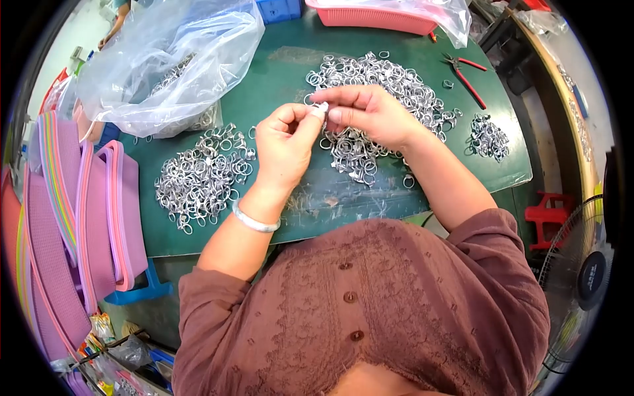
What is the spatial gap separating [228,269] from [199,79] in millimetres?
242

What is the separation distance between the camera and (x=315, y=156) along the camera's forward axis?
1.000 feet

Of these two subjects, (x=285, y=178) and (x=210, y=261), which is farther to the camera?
(x=210, y=261)

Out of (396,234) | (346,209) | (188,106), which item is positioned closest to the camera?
(188,106)

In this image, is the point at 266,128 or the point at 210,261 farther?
the point at 210,261

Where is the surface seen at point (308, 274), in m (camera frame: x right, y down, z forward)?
(-0.002, 0.084, 0.211)

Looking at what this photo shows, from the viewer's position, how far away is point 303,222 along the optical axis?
0.300 metres

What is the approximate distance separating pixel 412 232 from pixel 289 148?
17.1 cm

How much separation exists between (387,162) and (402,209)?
2.98 inches

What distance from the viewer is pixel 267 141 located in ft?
0.670

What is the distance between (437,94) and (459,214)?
9.03 inches

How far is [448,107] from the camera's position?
0.927ft

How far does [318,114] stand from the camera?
0.211 metres

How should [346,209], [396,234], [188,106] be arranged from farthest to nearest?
[346,209]
[396,234]
[188,106]

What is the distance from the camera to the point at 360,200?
29.5 centimetres

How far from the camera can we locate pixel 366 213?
294 millimetres

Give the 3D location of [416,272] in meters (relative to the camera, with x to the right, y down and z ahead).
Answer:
(0.108, 0.076, 0.176)

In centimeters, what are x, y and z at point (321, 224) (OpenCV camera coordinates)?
(1.6, 3.9, 29.7)

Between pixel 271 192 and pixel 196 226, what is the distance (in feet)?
0.622

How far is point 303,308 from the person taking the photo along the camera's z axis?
6.88 inches

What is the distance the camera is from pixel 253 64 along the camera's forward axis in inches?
12.86

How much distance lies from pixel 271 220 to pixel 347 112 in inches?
6.14
